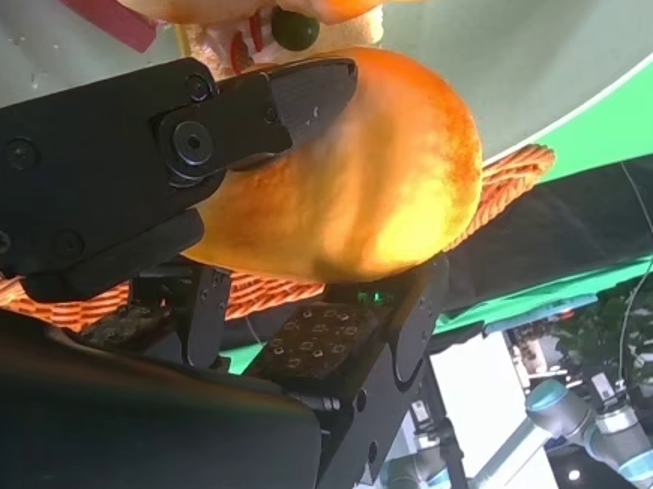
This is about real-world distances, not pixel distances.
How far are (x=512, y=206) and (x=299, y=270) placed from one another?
851mm

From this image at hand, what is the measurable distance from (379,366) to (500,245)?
843 mm

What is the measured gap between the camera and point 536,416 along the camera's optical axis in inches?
58.27

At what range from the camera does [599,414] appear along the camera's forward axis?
112.0 centimetres

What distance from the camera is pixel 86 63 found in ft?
0.624

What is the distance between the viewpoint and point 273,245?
0.427ft

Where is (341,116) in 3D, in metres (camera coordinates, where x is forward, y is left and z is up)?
(0.121, -0.003, 0.026)

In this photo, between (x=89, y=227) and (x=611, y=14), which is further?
(x=611, y=14)

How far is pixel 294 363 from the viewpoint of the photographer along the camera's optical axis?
10.8cm

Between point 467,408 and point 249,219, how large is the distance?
1.806 meters

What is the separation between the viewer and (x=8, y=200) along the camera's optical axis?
0.232 feet

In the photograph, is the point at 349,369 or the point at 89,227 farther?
the point at 349,369

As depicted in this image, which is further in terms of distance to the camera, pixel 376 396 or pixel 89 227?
pixel 376 396

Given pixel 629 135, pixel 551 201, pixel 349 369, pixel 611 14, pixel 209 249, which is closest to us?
pixel 349 369

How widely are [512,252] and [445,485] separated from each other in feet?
2.559

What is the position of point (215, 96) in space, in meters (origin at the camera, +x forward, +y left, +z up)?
(0.090, 0.017, 0.023)

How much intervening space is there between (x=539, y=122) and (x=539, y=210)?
0.794 metres

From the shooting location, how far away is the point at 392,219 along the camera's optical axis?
128 mm

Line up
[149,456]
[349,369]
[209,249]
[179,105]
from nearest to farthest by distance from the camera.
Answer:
1. [149,456]
2. [179,105]
3. [349,369]
4. [209,249]

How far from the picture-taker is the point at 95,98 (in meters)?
0.078

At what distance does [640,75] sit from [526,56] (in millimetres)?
302

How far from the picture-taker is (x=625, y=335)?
3741 millimetres

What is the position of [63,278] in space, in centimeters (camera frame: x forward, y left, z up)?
(7.7, 3.5, -0.4)
